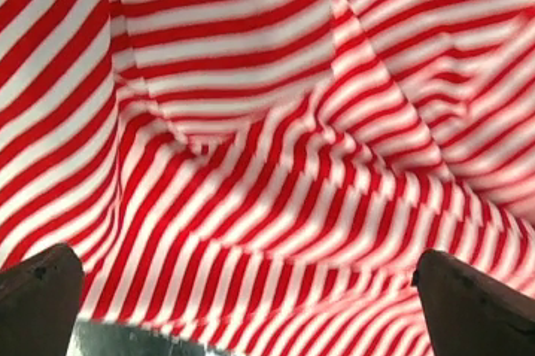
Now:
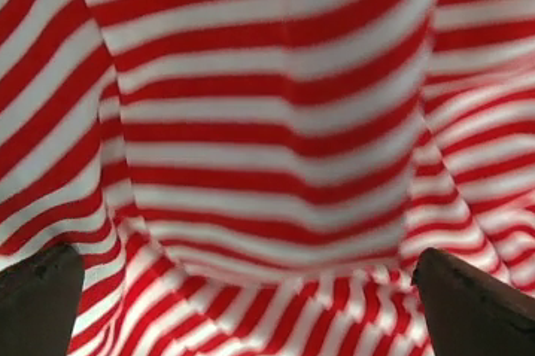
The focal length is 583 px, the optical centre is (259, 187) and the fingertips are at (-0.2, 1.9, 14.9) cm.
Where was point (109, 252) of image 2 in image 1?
[113, 125]
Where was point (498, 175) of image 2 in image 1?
[408, 46]
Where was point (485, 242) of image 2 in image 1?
[405, 102]
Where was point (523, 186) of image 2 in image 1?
[430, 55]
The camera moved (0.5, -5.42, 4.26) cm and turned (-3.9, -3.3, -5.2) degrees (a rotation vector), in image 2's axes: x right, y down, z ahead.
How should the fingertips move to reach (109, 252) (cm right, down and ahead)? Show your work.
Match in image 1: (113, 125)
Lens distortion: small
With the camera's turn undone = (113, 125) rotated by (3.9, 3.3, 5.2) degrees = (155, 74)
Disparity in y = 74 − 252 = -178 px
Pixels from centre = 74 − 187 = -113 px
Depth = (focal length × move down − pixels from centre × move ahead) ÷ disparity = (583 × (-5.42) − (-113) × 4.26) ÷ (-178) = (-3159.86 − (-481.38)) ÷ (-178) = -2678.48 ÷ (-178) = 15.0 cm
Right of the camera = (x − centre x) × depth ÷ focal length = (109 − 259) × 15.0 ÷ 583 = -3.9 cm
Down from the camera = (y − centre y) × depth ÷ focal length = (252 − 187) × 15.0 ÷ 583 = 1.7 cm
Offset = (right, down, depth) − fingertips = (-3.9, 1.7, 15.0) − (-0.2, 1.9, 14.9) = (-3.7, -0.2, 0.1) cm
Between the fingers? maybe
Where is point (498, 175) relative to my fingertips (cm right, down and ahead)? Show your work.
Match in image 1: (408, 46)
Lens distortion: small
With the camera's turn undone = (408, 46) rotated by (3.9, 3.3, 5.2) degrees = (462, 17)
Disparity in y = 17 − 175 = -158 px
Pixels from centre = 17 − 187 = -170 px
Depth = (focal length × move down − pixels from centre × move ahead) ÷ disparity = (583 × (-5.42) − (-170) × 4.26) ÷ (-158) = (-3159.86 − (-724.2)) ÷ (-158) = -2435.66 ÷ (-158) = 15.4 cm
Right of the camera = (x − centre x) × depth ÷ focal length = (498 − 259) × 15.4 ÷ 583 = 6.3 cm
Down from the camera = (y − centre y) × depth ÷ focal length = (175 − 187) × 15.4 ÷ 583 = -0.3 cm
Offset = (right, down, depth) − fingertips = (6.3, -0.3, 15.4) − (-0.2, 1.9, 14.9) = (6.5, -2.2, 0.5) cm
Between the fingers? no
